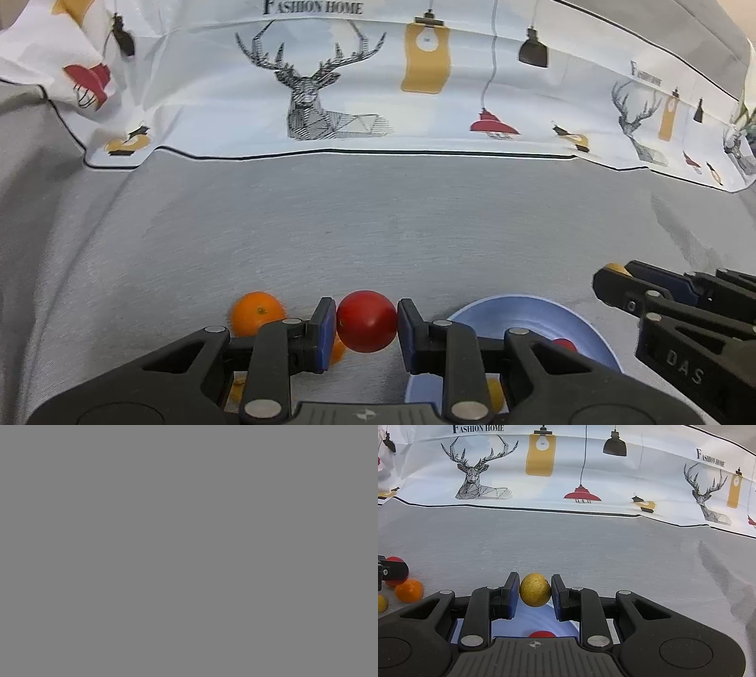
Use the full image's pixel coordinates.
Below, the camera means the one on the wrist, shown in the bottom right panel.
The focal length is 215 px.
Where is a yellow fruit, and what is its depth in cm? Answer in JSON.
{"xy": [535, 589], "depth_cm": 13.6}
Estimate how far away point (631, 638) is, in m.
0.06
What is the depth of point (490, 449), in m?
0.49
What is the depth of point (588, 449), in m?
0.46
